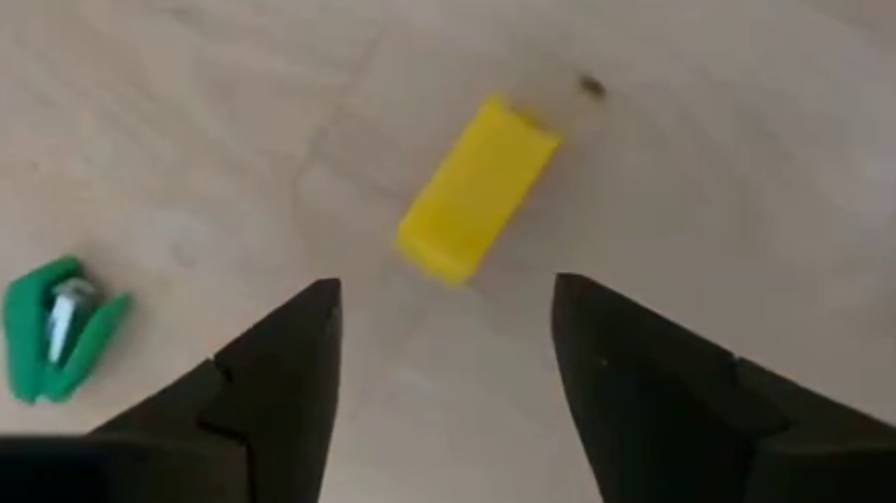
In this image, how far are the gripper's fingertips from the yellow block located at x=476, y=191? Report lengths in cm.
2.9
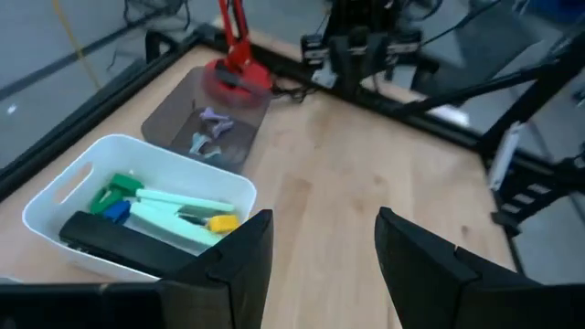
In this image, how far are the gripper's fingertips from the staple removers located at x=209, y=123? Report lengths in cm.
44.1
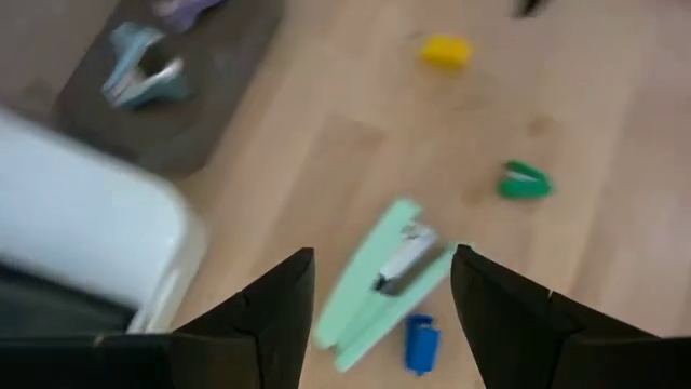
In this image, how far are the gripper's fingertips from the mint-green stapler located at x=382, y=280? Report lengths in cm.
13.3
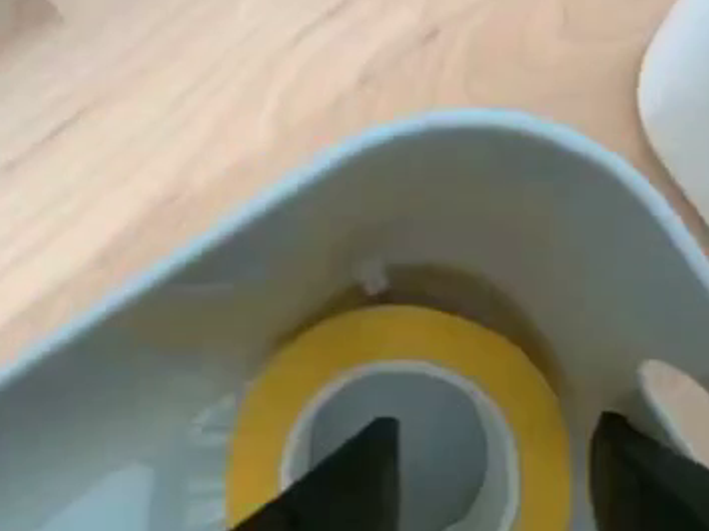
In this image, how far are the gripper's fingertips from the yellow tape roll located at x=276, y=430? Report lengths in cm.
3.8
